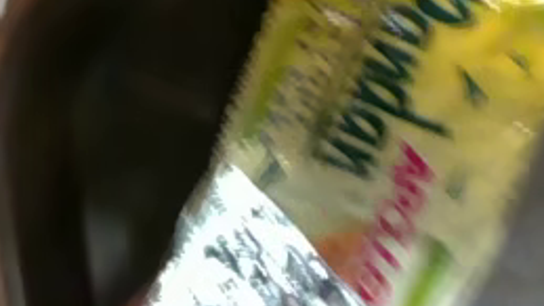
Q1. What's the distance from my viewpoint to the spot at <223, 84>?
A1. 144 millimetres.

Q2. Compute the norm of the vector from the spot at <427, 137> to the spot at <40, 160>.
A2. 80 millimetres.

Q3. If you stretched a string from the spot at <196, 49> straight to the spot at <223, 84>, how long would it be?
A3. 9 millimetres.

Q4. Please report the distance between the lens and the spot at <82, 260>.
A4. 149 millimetres.

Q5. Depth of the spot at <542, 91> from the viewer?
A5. 130 millimetres.

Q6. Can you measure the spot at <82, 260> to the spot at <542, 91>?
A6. 97 millimetres.

